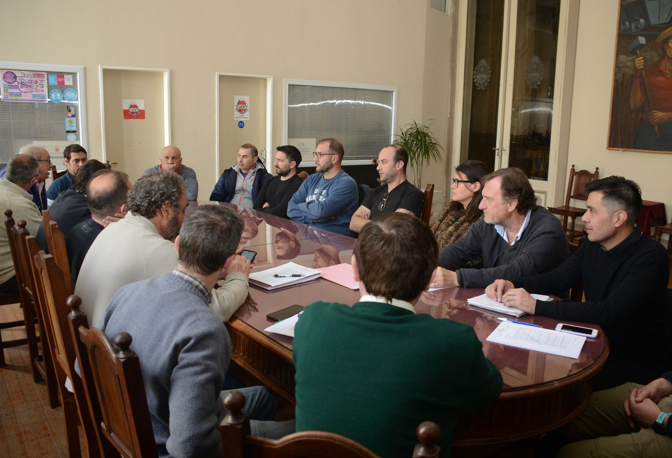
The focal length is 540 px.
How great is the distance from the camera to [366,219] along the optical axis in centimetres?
404

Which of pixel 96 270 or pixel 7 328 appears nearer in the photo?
pixel 96 270

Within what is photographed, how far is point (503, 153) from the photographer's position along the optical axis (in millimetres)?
7820

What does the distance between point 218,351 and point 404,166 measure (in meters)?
2.84

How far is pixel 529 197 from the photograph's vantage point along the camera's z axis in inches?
97.8

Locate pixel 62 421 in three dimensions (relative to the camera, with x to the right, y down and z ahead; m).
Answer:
(-1.28, 0.90, 2.53)

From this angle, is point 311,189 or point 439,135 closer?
point 311,189

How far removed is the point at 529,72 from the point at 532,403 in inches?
271

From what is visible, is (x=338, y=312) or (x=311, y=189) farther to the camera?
(x=311, y=189)

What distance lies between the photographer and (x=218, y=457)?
1.36 metres

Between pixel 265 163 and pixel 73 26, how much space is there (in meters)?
2.65

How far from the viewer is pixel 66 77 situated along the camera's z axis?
18.2 feet

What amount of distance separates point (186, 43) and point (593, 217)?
526 cm

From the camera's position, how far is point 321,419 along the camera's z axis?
1156mm

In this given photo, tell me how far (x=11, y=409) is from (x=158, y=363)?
5.90 feet

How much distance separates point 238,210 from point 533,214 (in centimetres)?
244

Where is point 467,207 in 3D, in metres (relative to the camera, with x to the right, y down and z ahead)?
(0.76, -0.12, 3.14)

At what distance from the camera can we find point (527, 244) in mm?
2463

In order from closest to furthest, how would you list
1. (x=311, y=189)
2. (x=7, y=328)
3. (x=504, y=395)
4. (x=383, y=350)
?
(x=383, y=350), (x=504, y=395), (x=7, y=328), (x=311, y=189)

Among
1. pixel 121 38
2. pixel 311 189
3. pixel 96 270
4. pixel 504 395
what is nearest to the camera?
pixel 504 395

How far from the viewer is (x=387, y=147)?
3.95 meters

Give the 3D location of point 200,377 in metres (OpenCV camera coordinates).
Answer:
(-0.32, 0.35, 1.29)

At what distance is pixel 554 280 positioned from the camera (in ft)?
7.68
